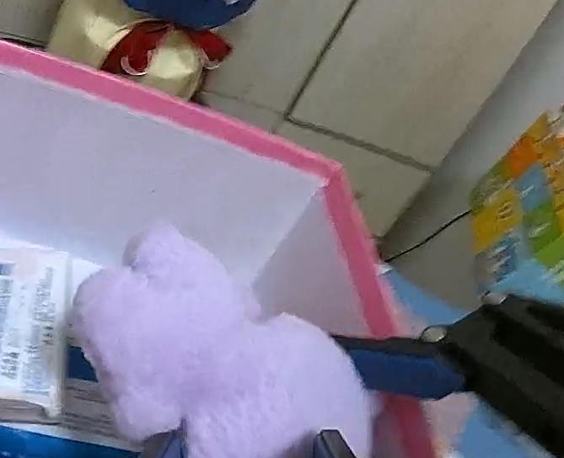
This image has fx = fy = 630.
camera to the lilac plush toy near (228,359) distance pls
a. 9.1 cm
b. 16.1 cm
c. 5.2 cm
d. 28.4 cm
b.

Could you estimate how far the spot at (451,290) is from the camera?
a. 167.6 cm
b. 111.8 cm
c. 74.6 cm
b.

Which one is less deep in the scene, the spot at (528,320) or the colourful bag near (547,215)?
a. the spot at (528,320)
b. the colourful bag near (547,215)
a.

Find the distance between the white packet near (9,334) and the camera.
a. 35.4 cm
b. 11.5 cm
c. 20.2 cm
c.

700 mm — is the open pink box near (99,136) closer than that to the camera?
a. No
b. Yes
b.

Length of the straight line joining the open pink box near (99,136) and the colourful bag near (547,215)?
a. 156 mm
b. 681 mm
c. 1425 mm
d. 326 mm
b.

